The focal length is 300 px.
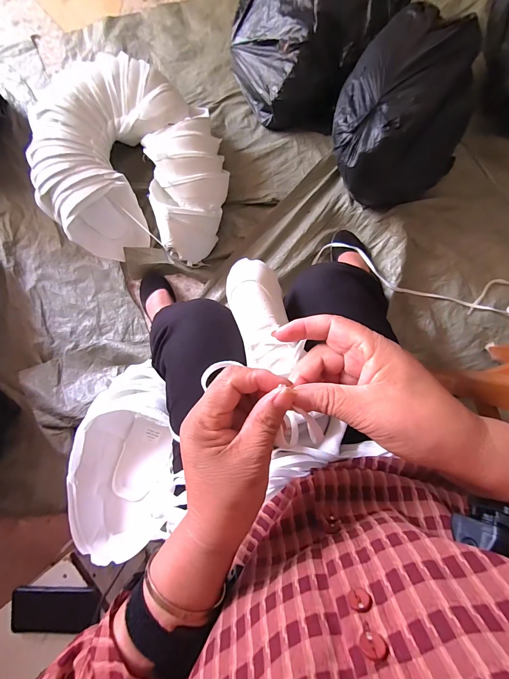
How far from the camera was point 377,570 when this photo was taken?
0.616ft

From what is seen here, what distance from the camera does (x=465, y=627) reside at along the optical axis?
14.6cm

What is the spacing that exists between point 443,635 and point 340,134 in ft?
2.549

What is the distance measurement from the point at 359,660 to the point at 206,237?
80.1 cm

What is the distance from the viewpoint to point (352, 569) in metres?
0.195

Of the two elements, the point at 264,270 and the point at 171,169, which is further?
the point at 171,169

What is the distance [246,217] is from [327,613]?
2.775ft

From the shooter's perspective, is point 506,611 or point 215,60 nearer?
point 506,611

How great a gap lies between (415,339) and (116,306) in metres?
0.821

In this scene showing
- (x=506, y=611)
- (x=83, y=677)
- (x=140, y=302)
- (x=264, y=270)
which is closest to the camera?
(x=506, y=611)

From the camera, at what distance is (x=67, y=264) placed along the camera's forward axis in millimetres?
884

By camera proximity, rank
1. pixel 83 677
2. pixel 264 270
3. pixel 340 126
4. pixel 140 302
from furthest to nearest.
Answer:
pixel 140 302 > pixel 340 126 > pixel 264 270 > pixel 83 677

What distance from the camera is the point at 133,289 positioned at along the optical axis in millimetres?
859

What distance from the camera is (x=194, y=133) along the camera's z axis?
74.8 centimetres

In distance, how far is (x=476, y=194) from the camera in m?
0.836

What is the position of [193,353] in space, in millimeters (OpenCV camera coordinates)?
(-72, 17, 357)

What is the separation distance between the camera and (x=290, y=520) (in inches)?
10.41

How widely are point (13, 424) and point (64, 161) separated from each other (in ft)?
2.269

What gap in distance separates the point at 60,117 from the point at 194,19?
561 mm

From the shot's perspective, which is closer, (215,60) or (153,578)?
(153,578)

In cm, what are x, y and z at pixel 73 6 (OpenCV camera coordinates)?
(-56.4, -103.3, 94.5)

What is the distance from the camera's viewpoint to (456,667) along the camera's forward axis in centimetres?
13.7

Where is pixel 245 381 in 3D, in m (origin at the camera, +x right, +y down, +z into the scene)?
(-0.007, 0.031, 0.224)
